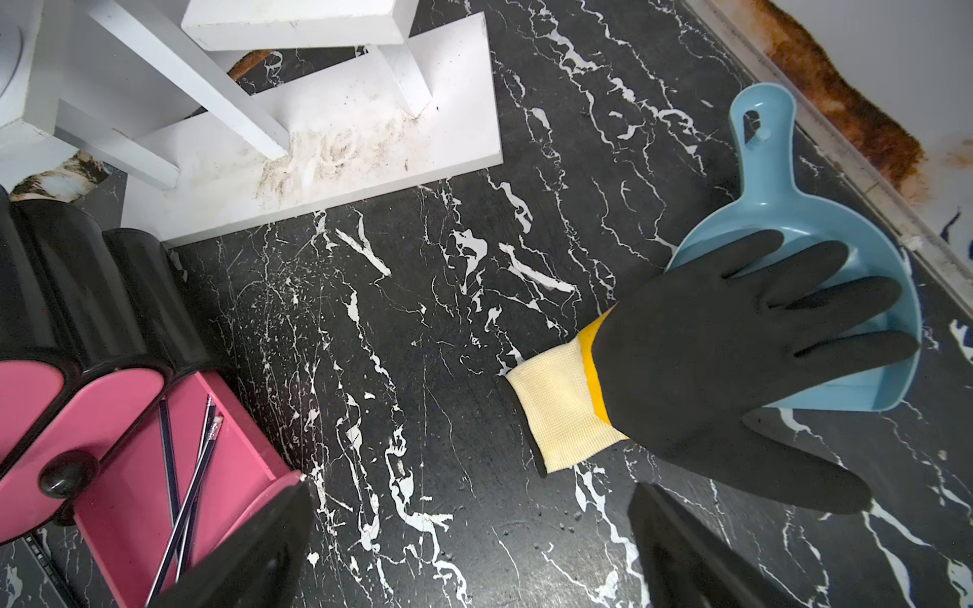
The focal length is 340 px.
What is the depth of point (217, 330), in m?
0.367
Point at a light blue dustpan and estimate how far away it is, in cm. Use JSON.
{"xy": [812, 220], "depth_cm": 22.5}
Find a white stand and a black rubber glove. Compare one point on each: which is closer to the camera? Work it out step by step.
White stand: pixel (366, 150), depth ≈ 34.0 cm
Black rubber glove: pixel (714, 343), depth ≈ 22.0 cm
Comparison: 22.0 < 34.0
Closer to the camera: black rubber glove
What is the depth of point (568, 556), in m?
0.245
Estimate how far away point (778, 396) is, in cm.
21.6
